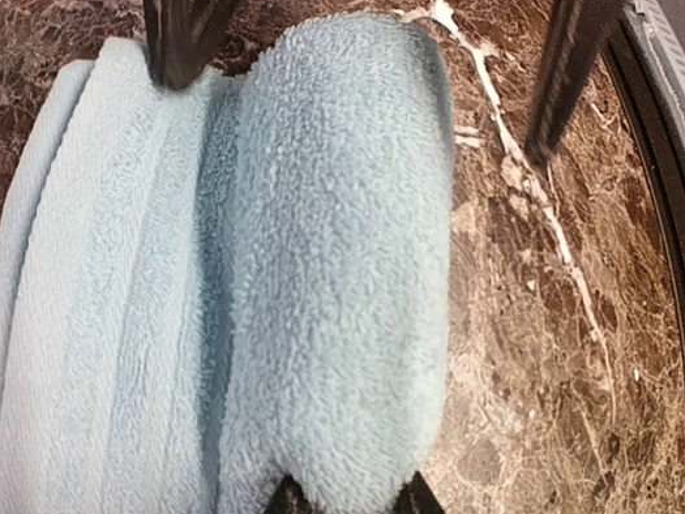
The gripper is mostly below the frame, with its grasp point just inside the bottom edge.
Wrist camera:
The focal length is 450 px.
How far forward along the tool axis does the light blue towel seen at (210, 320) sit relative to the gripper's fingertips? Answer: 3.1 cm
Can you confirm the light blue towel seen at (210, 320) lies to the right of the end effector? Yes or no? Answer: no
